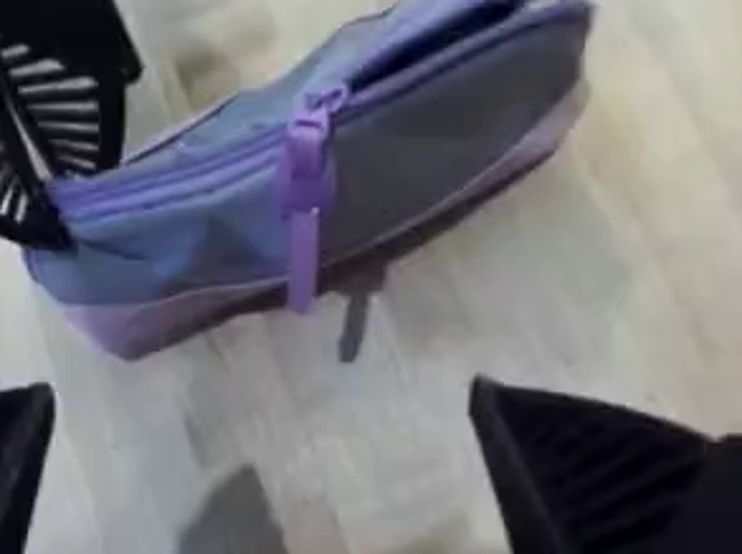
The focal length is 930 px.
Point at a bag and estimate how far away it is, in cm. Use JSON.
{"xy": [267, 206], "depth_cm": 29.4}
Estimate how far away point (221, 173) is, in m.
0.29
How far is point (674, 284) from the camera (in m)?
0.35
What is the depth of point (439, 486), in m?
0.35
